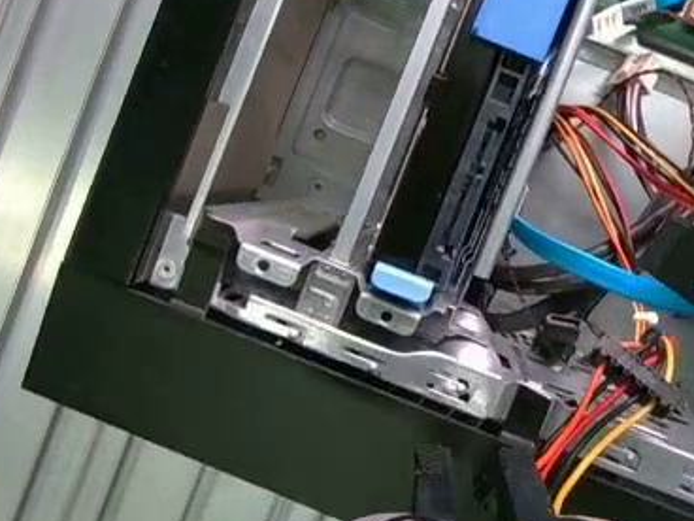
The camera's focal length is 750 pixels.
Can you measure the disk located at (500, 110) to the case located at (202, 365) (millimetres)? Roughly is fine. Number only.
103
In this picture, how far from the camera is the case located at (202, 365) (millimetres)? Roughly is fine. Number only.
198
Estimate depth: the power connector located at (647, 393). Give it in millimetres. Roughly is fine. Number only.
185
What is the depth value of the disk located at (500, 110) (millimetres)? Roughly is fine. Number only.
199
